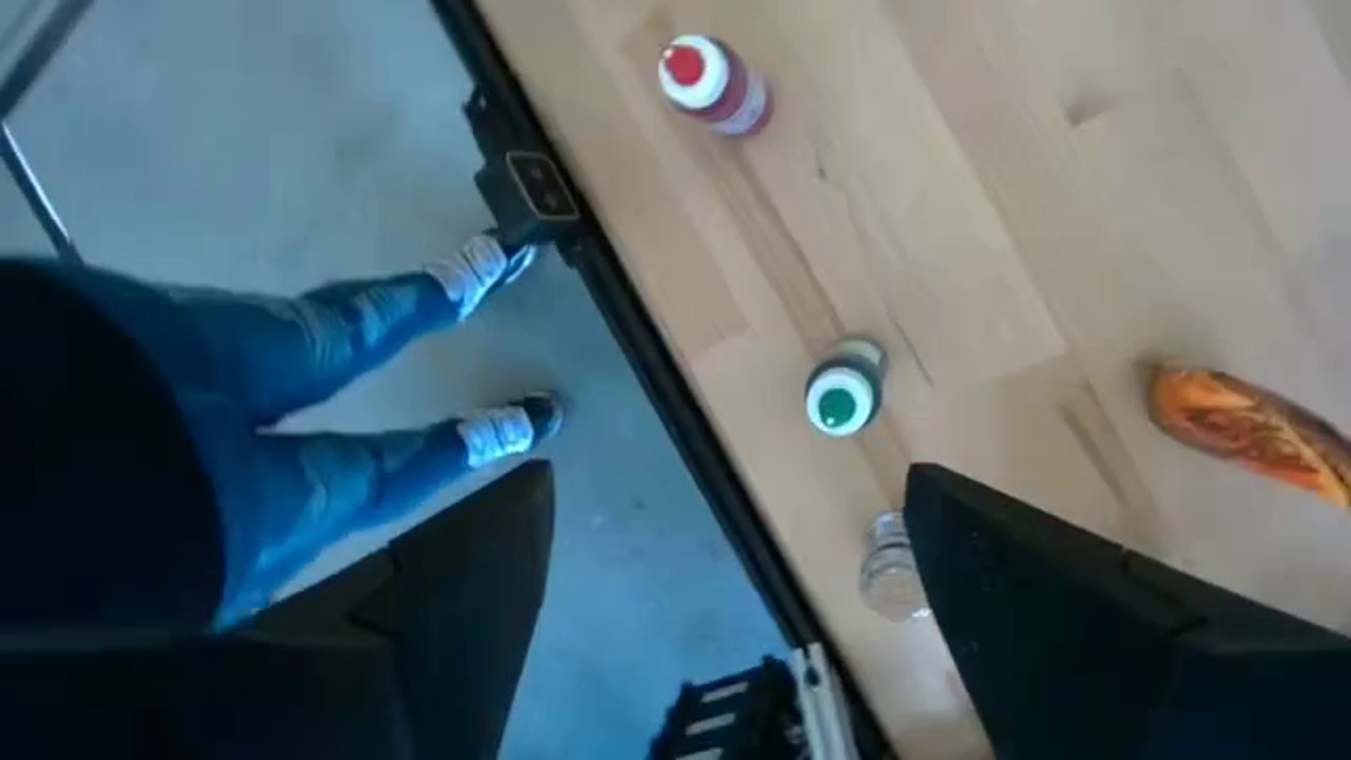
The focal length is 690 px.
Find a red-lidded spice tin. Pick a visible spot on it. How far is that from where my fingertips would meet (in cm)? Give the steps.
Where the fingertips would meet: pixel (738, 492), depth ≈ 10.9 cm
Red-lidded spice tin: pixel (714, 87), depth ≈ 28.9 cm
Forward = object depth − fingertip depth = 28.9 − 10.9 = 18.0 cm
Right of the fingertips ≈ 0.8 cm
Down from the fingertips ≈ -14.0 cm
Straight-line distance = √(forward² + right² + down²) = √(18.0² + 0.8² + (-14.0)²) = 22.8 cm
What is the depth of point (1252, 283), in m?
0.32
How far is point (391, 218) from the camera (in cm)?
148.7
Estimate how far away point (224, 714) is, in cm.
3.9
